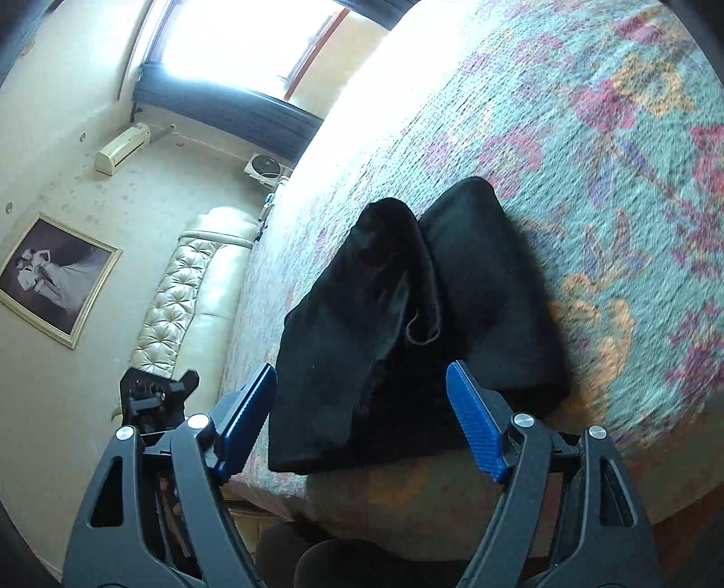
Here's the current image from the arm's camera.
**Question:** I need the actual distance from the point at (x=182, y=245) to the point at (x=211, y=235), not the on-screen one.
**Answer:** 25 centimeters

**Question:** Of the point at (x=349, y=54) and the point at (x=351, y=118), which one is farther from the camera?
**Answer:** the point at (x=349, y=54)

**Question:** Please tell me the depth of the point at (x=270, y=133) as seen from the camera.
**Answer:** 273 centimeters

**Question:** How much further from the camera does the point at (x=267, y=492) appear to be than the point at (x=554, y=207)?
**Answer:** 28 centimeters

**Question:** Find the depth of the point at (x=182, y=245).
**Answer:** 175 centimeters

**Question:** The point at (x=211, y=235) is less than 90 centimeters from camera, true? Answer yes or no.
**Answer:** no

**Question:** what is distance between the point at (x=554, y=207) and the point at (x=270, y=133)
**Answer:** 338 centimeters

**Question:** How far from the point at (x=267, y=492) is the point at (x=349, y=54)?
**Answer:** 344 centimeters

